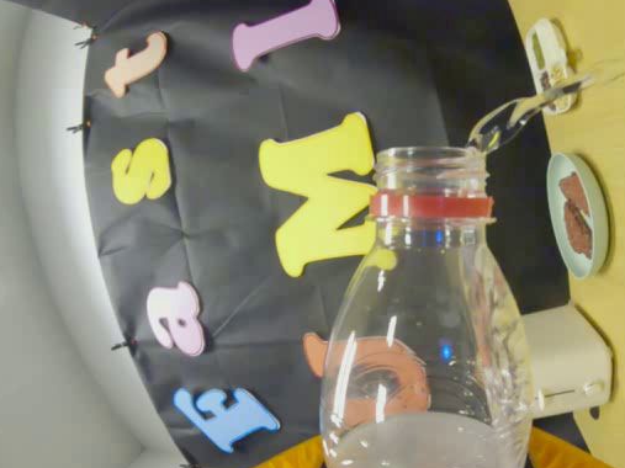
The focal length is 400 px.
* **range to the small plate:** 49 centimeters
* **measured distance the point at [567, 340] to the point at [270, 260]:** 69 centimeters
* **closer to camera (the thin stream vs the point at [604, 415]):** the thin stream
